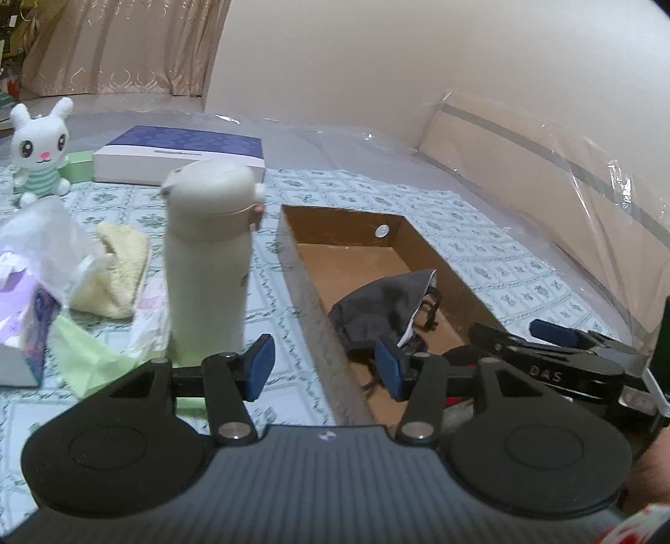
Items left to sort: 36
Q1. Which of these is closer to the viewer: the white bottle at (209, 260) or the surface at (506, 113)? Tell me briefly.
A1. Should be the white bottle at (209, 260).

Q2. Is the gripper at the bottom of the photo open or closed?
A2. The gripper is open.

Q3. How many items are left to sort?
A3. 36 items

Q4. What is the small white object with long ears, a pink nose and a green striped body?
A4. It is a toy figure that looks like a rabbit.

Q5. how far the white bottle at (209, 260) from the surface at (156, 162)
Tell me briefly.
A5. Roughly 42.5 cm in a straight line.

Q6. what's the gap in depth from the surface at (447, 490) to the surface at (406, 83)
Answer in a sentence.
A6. The surface at (406, 83) is farther by 137.2 cm.

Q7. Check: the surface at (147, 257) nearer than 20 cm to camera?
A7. No

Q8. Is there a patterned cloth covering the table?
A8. Yes, there is.

